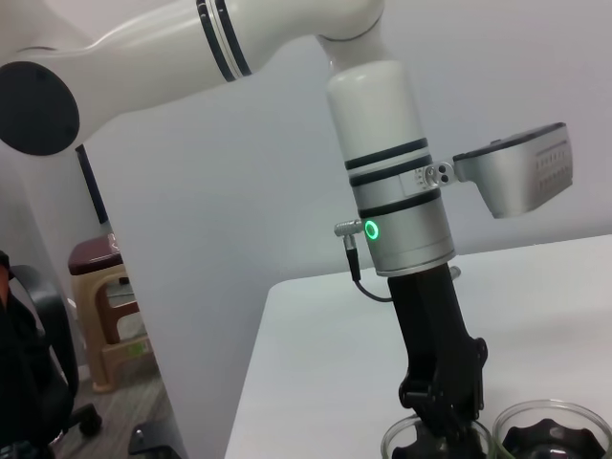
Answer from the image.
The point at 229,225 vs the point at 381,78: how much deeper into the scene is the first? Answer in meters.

0.430 m

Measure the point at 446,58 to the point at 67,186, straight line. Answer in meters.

2.421 m

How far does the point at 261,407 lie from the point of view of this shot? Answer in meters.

0.552 m

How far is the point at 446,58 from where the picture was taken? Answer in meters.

0.703 m

